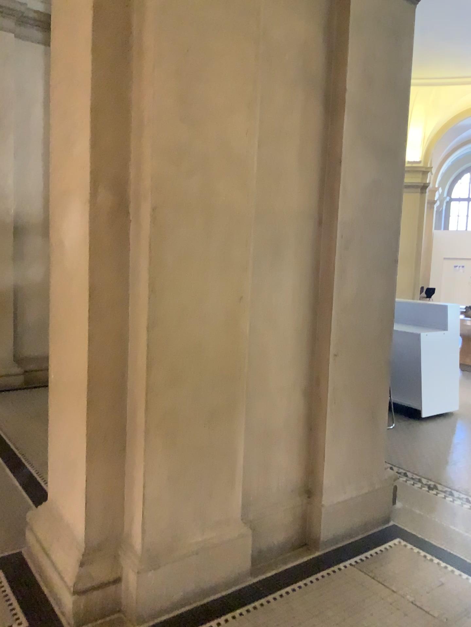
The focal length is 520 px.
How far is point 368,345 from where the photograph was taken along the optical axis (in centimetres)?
296

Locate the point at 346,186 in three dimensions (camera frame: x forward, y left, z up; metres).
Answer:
(2.76, -0.59, 0.64)

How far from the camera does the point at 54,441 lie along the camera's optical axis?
8.51 ft

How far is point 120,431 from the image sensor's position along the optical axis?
2.29 m

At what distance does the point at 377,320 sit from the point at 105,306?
5.19 ft

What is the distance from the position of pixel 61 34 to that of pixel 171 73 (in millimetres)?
585

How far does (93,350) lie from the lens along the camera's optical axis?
2.19 meters

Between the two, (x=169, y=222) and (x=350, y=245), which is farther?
(x=350, y=245)

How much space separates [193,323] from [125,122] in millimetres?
892

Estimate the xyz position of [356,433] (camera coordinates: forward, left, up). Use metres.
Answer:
(2.97, -0.69, -0.72)

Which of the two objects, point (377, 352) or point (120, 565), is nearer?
point (120, 565)

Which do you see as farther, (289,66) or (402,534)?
(402,534)

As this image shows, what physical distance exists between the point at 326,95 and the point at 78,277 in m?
1.59

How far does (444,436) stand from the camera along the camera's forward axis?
4785mm

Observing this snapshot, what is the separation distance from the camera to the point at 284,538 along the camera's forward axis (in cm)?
279

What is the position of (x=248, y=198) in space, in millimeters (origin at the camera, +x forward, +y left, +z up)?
(2357, -60, 489)

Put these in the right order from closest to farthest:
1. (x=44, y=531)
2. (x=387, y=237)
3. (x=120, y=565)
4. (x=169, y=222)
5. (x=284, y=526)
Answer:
(x=169, y=222)
(x=120, y=565)
(x=44, y=531)
(x=284, y=526)
(x=387, y=237)

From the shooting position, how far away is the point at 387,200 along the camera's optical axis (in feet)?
9.64

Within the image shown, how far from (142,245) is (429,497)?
8.88 ft

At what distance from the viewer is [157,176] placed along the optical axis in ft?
6.93

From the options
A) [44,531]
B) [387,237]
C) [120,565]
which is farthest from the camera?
[387,237]

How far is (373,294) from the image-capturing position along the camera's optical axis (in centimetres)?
294

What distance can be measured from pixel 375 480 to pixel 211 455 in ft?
4.10
